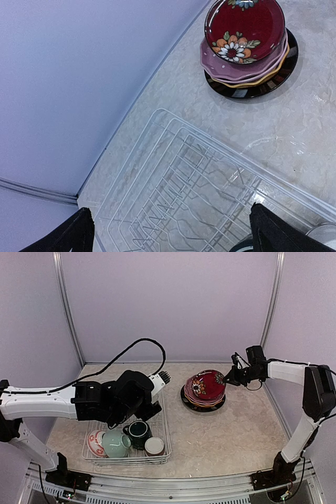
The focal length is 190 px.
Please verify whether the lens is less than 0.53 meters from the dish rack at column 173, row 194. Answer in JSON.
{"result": true}
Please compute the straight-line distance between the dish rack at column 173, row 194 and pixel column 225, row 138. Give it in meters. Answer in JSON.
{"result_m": 0.16}
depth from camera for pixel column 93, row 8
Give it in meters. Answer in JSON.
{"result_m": 0.43}
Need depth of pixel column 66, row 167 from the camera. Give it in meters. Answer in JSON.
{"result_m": 0.62}
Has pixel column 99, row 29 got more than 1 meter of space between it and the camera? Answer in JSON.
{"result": false}
